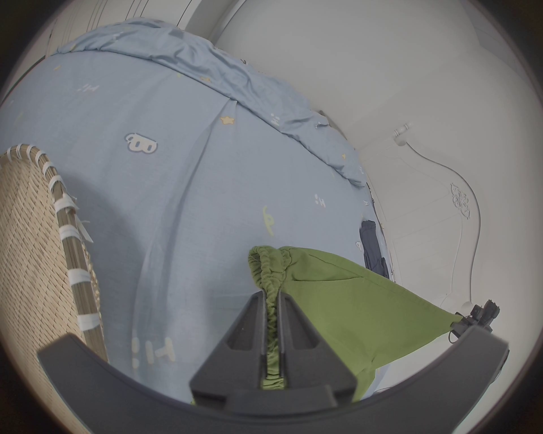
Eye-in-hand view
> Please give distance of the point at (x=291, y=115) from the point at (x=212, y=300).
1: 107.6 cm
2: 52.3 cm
2
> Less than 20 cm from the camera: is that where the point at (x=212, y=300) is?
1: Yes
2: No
1
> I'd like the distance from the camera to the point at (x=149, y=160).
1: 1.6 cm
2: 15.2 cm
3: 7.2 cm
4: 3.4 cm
2
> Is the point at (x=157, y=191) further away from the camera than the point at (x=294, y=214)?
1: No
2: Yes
1
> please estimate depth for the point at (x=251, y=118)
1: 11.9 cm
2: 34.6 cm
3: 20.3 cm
2
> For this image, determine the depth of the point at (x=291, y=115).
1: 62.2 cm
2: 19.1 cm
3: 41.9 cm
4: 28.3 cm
3
